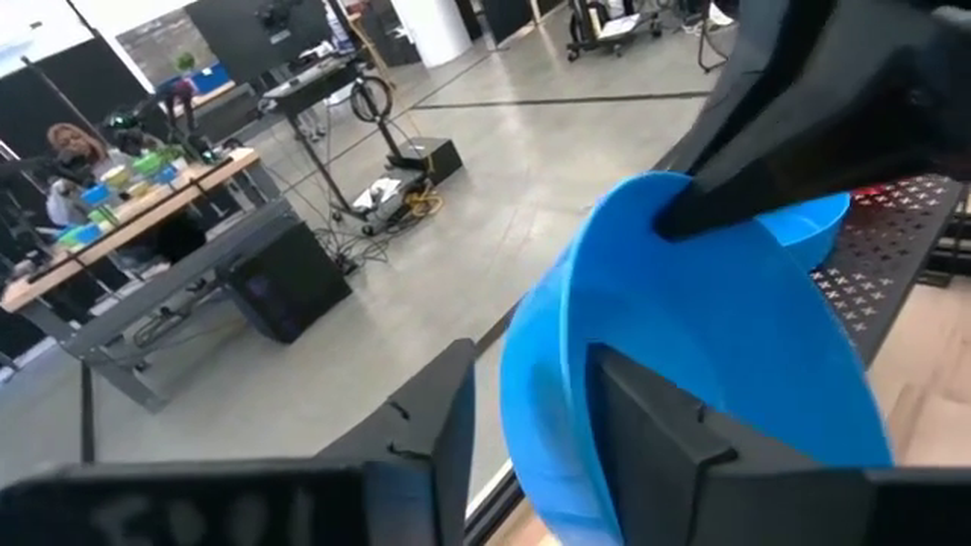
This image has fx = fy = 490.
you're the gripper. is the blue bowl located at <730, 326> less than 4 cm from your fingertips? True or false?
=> False.
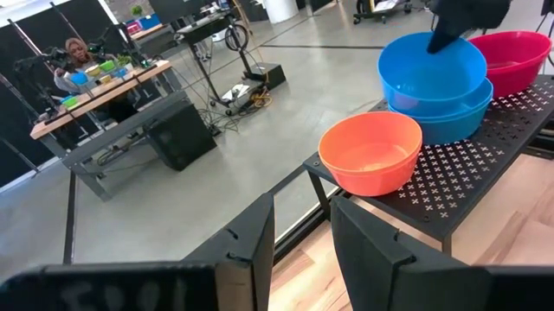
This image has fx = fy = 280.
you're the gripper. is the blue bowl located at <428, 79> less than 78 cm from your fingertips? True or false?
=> True.
